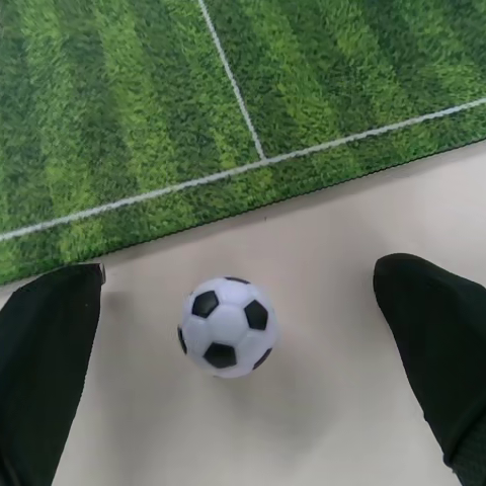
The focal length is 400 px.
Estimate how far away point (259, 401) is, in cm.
10.0
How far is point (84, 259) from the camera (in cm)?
11.0
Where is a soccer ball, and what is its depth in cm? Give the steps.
Pixel: (227, 333)
Edges: (185, 301), (270, 352)
Size in pixels = √((270 − 185)² + (352 − 301)²) = 99 px
True size ≈ 2.3 cm
Distance from the camera = focal length × true size ÷ size in pixels = 400 × 2.3 ÷ 99 = 9.3 cm
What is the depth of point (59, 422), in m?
0.072
